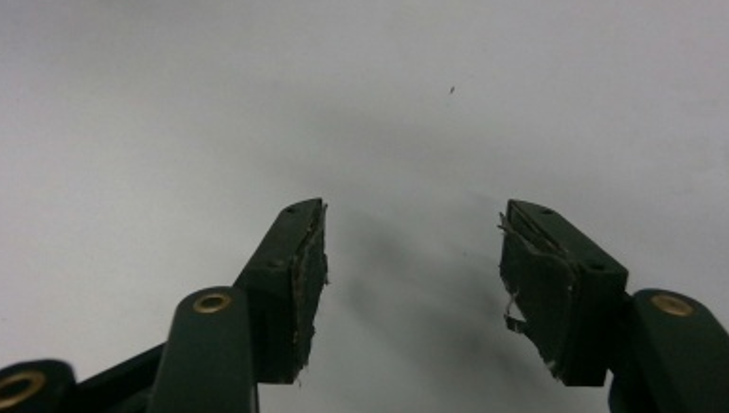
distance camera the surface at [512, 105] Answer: Close to 13.7 cm.
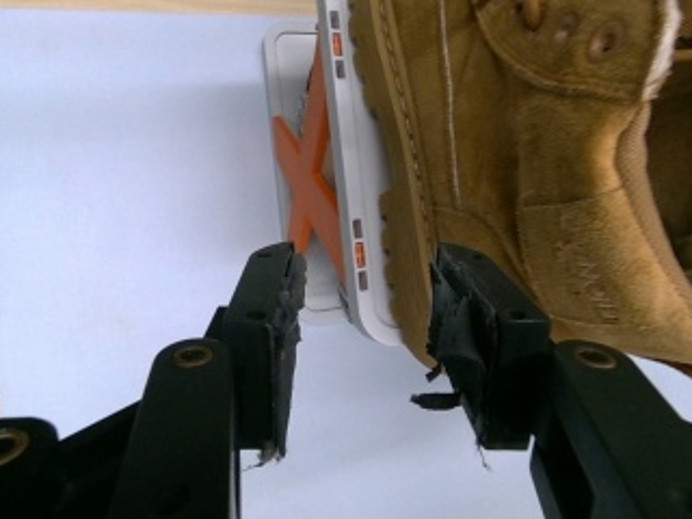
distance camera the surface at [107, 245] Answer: Close to 35.7 cm.
